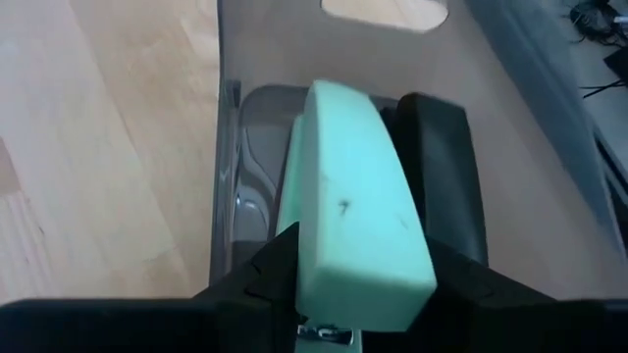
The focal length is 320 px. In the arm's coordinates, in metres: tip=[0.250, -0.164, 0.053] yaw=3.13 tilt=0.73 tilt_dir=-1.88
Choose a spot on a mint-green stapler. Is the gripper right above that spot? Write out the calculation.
Mint-green stapler: pixel (358, 186)
Spot straight below the gripper: (346, 232)
Error right in the picture ≈ -0.008 m, ignoring height (the point only appears right of the landing spot because of the viewpoint)
Error up in the picture ≈ 0.007 m
Picture right, in the arm's axes = (cos(yaw), sin(yaw)) = (cos(3.13), sin(3.13)) = (-1.000, 0.012)
Picture up, in the arm's axes = (-sin(yaw), cos(yaw)) = (-0.012, -1.000)
Move = error right × picture right + error up × picture up = -0.008 × (-1.000, 0.012) + 0.007 × (-0.012, -1.000) = (0.008, -0.007) m
Target = tip + move = (0.250, -0.164) + (0.008, -0.007) = (0.258, -0.171) m
Distance to move = √(0.008² + (-0.007)²) = 0.011 m
Lined up (within 0.02 m)? 0.011 < 0.02, so yes
